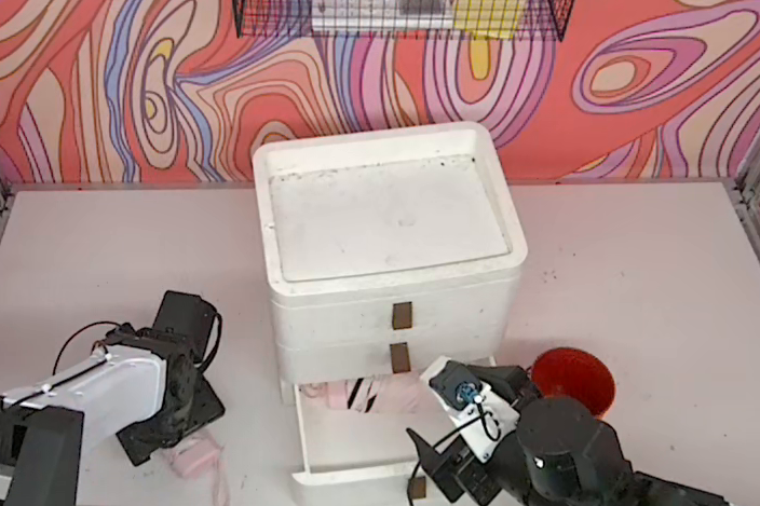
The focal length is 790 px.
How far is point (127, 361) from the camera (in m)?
0.66
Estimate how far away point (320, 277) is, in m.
0.81
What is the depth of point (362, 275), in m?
0.81
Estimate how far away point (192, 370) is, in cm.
75.9
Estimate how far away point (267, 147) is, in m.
0.89
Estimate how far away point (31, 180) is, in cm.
125.9
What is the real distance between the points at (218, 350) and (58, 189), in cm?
55.8
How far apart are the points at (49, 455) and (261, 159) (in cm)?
46.2
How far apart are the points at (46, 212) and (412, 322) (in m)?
0.70
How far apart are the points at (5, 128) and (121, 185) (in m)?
0.19
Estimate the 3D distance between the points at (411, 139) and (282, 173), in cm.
15.4
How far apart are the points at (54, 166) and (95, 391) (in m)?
0.74
